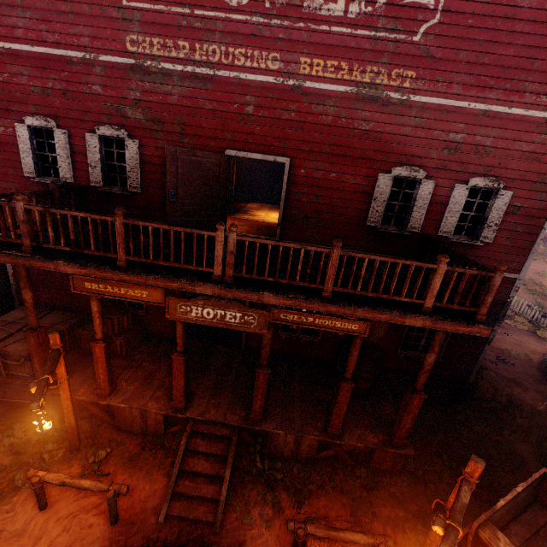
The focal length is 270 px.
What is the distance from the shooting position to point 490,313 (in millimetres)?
8406

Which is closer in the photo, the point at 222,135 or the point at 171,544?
the point at 171,544

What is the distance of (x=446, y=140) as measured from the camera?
271 inches

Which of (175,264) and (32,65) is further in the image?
(32,65)

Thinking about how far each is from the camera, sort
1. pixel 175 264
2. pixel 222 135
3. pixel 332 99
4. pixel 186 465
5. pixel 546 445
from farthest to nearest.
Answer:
pixel 546 445 > pixel 222 135 > pixel 332 99 > pixel 186 465 > pixel 175 264

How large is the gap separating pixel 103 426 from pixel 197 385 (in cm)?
260

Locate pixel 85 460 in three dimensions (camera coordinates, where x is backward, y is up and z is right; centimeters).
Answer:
(-646, -441, -443)

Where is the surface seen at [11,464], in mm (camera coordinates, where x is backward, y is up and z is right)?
(-6234, -4354, -5971)

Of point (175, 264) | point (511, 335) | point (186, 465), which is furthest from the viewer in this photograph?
point (511, 335)

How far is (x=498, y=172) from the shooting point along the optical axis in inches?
277

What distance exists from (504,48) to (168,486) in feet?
40.1

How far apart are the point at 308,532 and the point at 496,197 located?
28.9ft

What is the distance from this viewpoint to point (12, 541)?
5.08 meters

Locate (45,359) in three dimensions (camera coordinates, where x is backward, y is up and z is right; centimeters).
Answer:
(-695, -218, -579)

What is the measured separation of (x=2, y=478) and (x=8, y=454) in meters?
0.61

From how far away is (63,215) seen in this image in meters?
7.21

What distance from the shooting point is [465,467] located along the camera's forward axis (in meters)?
4.18

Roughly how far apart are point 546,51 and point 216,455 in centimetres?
1231

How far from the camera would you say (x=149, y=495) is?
6031 millimetres

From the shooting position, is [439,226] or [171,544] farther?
[439,226]

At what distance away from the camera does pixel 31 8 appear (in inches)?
260

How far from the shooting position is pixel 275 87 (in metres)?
6.77

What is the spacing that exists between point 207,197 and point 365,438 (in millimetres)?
7483
